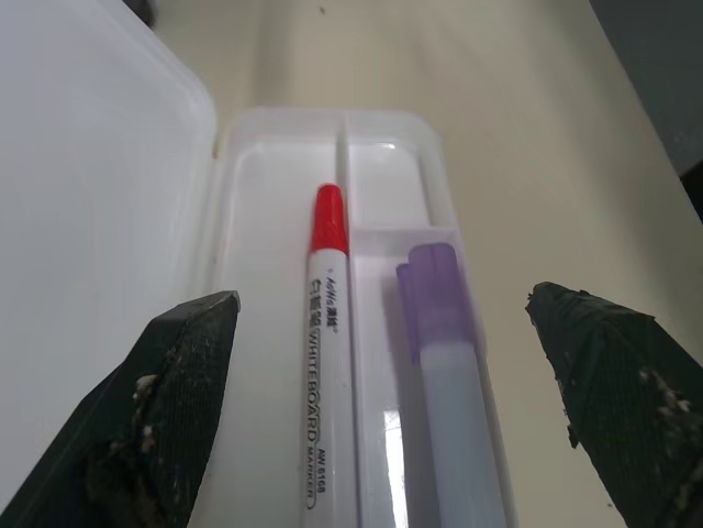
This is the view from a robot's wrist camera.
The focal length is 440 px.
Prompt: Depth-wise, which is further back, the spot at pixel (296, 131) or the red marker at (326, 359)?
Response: It's the spot at pixel (296, 131).

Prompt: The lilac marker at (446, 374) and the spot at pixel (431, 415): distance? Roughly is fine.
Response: About 1 cm apart.

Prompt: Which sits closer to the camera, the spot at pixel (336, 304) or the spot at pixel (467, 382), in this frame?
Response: The spot at pixel (467, 382) is closer to the camera.

